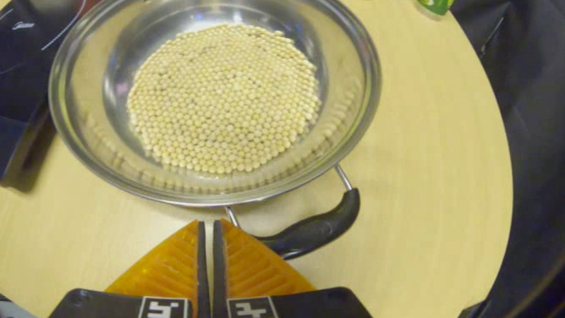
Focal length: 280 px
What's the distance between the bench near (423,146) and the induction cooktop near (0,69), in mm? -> 488 mm
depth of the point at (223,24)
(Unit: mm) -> 234 mm
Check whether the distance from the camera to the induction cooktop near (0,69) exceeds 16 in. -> no
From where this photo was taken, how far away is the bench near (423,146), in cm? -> 27.5 cm
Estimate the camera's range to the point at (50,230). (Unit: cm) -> 17.5 cm
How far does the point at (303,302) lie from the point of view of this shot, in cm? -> 7.5 cm
